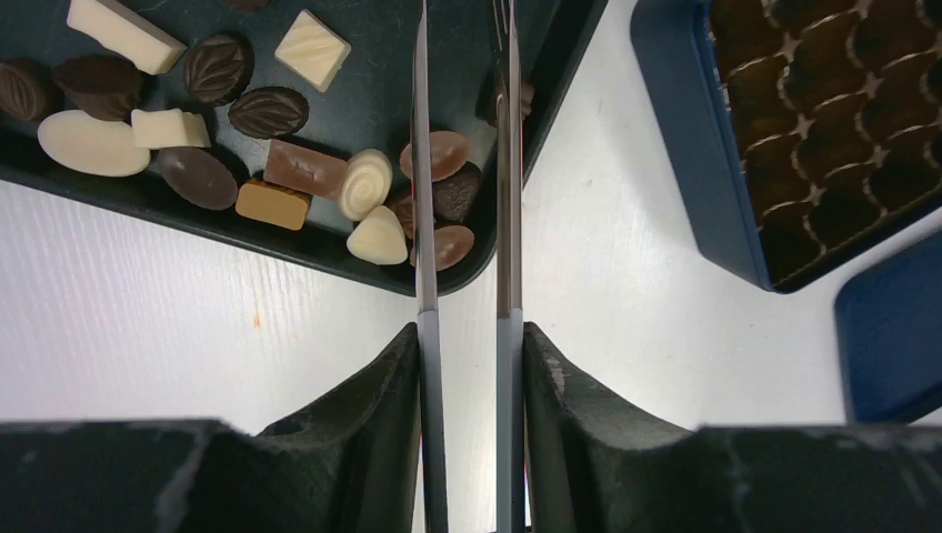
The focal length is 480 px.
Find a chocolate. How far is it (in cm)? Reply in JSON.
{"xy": [99, 80], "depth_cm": 19.6}
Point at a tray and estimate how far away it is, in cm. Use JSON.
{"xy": [361, 111], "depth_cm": 24.2}
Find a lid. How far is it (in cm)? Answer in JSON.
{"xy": [888, 305], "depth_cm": 38.5}
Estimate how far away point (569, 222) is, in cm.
29.5
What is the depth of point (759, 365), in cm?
38.2
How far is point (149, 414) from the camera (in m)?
0.277
